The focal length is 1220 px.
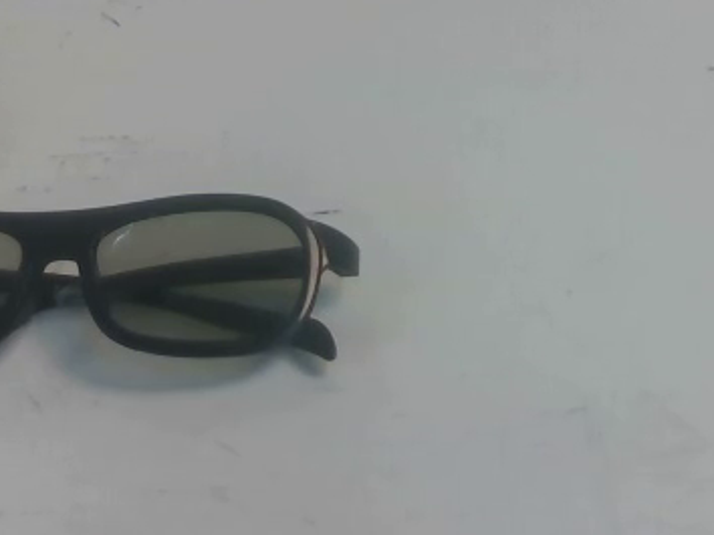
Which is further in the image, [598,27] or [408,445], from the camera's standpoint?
[598,27]

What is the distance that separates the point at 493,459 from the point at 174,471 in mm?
89

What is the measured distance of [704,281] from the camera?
38.3 centimetres

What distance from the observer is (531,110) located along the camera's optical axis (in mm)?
449

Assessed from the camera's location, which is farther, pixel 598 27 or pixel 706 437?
pixel 598 27

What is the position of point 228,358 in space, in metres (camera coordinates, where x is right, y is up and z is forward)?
(-0.039, -0.028, 0.371)

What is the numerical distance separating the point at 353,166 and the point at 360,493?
0.137m

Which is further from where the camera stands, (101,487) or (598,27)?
(598,27)

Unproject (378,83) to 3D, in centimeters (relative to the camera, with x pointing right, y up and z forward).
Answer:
(0.8, 6.9, 46.3)

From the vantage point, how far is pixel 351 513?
0.329 m

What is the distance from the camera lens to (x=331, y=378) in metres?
0.365

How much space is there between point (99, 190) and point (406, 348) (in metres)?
0.124

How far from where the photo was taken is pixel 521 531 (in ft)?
1.051

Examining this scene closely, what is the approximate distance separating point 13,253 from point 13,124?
0.098m

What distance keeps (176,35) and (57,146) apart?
3.05 inches

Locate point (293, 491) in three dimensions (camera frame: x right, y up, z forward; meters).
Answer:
(-0.017, -0.062, 0.335)

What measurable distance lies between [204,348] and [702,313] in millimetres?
152

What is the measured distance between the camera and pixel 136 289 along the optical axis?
0.364 metres

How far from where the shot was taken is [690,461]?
0.332 m

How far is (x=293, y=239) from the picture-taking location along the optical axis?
14.37 inches

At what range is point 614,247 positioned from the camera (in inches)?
15.63
